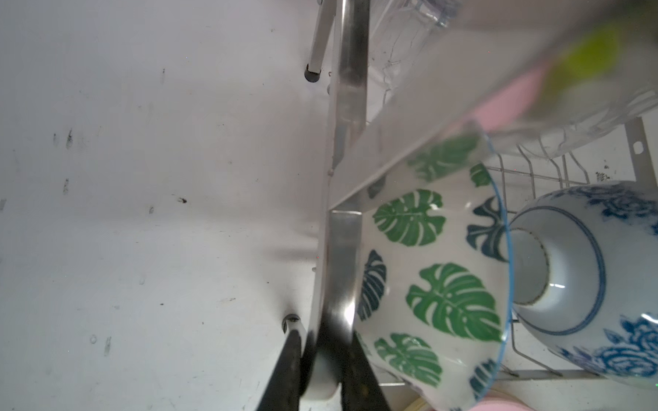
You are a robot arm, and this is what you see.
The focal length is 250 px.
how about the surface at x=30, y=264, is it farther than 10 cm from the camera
yes

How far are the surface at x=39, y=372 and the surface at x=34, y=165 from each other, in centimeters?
about 14.2 cm

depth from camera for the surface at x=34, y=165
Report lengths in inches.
about 7.3 in

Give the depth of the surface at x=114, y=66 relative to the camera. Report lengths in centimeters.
about 21.4 cm

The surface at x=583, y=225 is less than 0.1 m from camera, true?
no

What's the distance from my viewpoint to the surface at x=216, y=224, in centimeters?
about 21.2 cm

